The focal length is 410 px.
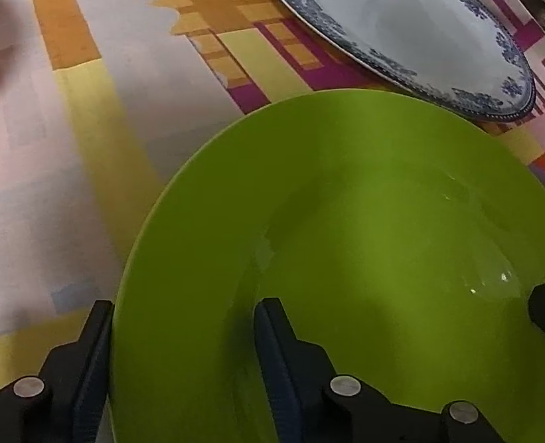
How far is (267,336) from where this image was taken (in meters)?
0.102

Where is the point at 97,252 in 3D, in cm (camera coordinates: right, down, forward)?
(-5.8, 1.1, 12.6)

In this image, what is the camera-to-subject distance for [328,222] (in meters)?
0.148

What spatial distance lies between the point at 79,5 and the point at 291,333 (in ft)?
0.634

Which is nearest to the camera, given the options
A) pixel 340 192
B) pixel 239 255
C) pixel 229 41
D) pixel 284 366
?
pixel 284 366

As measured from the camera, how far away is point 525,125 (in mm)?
233

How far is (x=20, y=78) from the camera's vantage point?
0.151 m

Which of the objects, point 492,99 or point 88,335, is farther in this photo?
point 492,99

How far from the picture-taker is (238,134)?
5.38 inches

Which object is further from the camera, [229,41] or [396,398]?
[229,41]

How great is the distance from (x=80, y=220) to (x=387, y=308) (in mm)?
114

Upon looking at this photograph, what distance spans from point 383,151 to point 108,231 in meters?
0.111

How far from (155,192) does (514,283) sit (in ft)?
0.521

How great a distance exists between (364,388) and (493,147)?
0.143 m

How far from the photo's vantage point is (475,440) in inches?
2.60

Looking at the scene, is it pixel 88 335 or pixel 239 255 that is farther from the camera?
pixel 239 255

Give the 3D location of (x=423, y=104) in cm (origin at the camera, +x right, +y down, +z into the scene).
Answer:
(7.0, -5.1, 17.1)

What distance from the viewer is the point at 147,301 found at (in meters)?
0.104

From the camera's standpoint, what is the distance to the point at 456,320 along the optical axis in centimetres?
15.0

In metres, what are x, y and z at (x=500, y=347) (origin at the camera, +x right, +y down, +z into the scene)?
(0.099, 0.052, 0.148)

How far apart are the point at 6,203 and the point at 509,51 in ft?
1.111

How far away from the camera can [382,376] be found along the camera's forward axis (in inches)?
5.23

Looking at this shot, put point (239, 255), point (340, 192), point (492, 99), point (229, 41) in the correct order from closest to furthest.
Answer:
point (239, 255) < point (340, 192) < point (229, 41) < point (492, 99)
